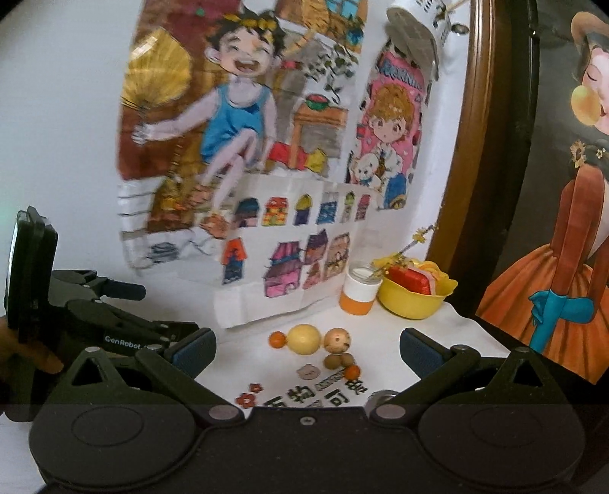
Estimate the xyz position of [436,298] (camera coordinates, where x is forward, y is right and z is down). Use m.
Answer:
(0.595, 0.294, 0.083)

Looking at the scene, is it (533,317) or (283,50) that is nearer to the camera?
(283,50)

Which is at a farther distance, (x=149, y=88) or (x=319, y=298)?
(x=319, y=298)

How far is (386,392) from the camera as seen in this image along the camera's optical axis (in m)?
0.44

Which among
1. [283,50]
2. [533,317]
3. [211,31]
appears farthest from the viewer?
[533,317]

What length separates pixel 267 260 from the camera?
19.19 inches

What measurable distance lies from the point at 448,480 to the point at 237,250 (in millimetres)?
438

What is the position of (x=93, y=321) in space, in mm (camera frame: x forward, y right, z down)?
(159, -154, 43)

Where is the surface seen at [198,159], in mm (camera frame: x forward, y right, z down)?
(341, -143, -136)

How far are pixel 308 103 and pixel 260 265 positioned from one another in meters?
0.28

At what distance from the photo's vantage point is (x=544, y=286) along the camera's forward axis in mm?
682

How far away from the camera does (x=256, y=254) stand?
1.543ft

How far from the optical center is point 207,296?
1.468ft

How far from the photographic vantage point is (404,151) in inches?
24.39

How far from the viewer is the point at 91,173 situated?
10.03 inches

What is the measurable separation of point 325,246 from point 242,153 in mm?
257

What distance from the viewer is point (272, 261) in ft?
1.62

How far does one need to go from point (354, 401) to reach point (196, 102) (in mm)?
500

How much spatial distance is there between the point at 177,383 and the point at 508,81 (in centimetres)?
104.2

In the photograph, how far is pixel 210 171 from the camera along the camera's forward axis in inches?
14.24

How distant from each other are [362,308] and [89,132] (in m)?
0.62

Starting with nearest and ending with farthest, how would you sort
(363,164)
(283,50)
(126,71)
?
(126,71) < (283,50) < (363,164)

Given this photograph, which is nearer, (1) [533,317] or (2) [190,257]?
(2) [190,257]
